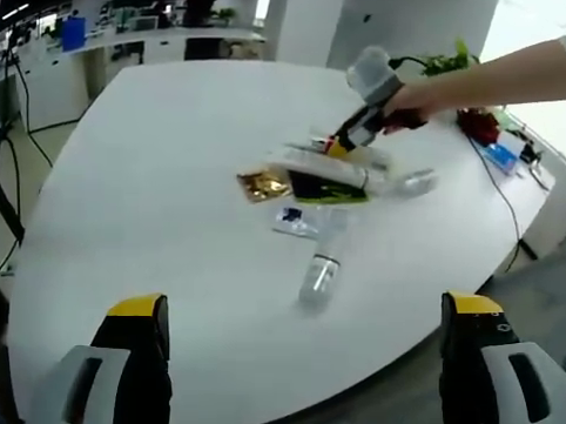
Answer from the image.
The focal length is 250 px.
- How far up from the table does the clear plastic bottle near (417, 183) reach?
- 2.9 centimeters.
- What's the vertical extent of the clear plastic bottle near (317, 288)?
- 2.9 centimeters.
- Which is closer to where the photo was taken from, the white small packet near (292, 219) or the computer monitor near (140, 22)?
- The white small packet.
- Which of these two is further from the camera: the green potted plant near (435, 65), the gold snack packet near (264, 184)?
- The green potted plant.
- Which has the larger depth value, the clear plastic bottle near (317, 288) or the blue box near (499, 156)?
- The blue box.
